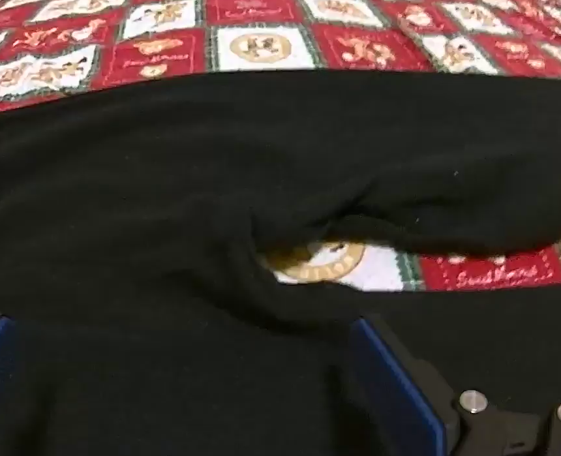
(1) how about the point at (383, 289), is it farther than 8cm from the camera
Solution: yes
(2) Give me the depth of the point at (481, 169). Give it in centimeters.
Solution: Close to 20cm.
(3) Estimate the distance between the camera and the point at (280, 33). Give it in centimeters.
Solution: About 32cm from the camera.
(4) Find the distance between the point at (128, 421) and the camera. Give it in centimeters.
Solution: It's roughly 12cm from the lens.
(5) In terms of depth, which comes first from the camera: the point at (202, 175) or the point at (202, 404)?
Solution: Looks like the point at (202, 404).
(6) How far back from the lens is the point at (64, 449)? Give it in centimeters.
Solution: Estimated at 11cm.
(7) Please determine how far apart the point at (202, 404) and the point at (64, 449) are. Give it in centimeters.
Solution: They're about 5cm apart.
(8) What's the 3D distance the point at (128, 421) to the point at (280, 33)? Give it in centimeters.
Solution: The distance is about 32cm.
